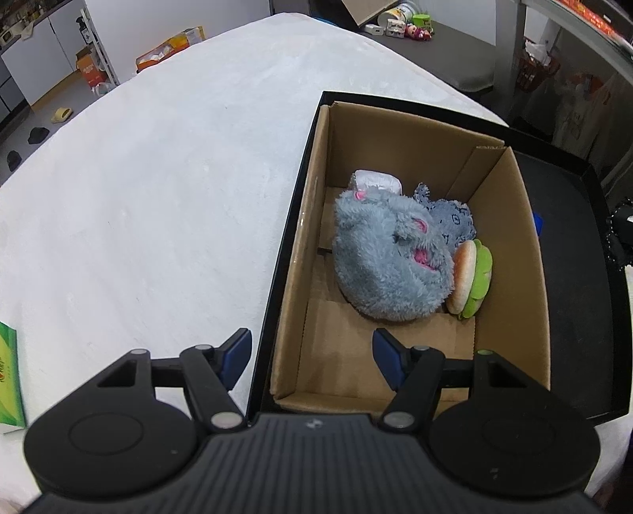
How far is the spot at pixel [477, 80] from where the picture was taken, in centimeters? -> 41.4 cm
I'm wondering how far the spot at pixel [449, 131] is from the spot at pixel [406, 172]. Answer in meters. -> 0.053 m
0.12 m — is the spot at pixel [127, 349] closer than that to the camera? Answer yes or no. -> No
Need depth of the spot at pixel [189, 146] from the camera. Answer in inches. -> 12.0 in
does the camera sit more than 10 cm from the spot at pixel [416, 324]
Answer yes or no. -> Yes
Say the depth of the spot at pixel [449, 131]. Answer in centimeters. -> 18.1 cm
